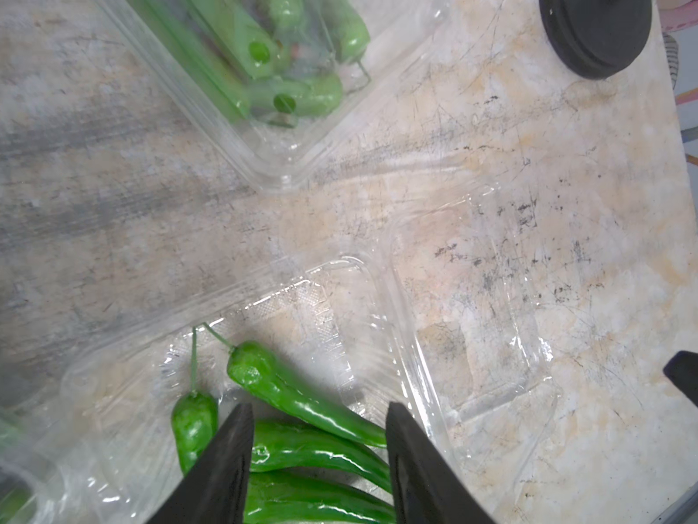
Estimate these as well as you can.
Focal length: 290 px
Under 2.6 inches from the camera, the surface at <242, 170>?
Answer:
No.
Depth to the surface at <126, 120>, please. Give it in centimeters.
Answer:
14.1 centimeters.
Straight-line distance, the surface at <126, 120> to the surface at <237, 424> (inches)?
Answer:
6.0 inches.
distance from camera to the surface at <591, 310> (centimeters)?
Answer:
27.1 centimeters.
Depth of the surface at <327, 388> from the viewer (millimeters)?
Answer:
183 millimeters.
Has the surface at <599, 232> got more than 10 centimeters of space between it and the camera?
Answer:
Yes.
